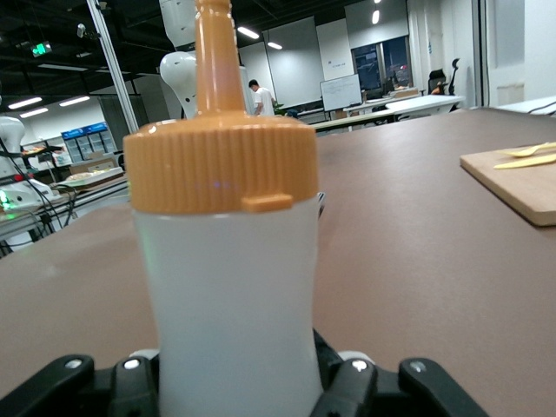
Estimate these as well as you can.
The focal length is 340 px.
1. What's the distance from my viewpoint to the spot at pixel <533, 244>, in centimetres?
30.6
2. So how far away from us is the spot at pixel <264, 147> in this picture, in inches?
2.8
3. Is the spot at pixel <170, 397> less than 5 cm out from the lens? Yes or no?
No.
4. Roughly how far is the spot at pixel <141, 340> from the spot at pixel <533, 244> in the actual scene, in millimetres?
362
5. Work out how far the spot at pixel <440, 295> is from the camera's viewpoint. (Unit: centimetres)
26.2
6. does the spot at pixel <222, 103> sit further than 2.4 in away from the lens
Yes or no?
Yes.
